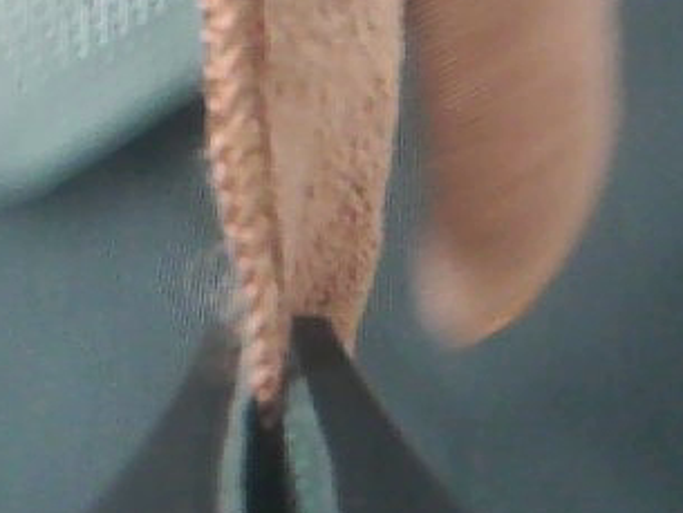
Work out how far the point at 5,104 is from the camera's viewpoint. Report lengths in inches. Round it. Estimated at 20 in.
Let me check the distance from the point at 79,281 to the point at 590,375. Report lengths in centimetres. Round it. About 22 cm apart.
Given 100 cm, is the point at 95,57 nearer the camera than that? Yes.
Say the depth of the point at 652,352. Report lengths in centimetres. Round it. I'd estimate 45 cm.
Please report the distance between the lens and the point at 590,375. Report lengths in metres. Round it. Somewhere near 0.45 m.
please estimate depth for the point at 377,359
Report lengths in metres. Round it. Depth: 0.46 m.
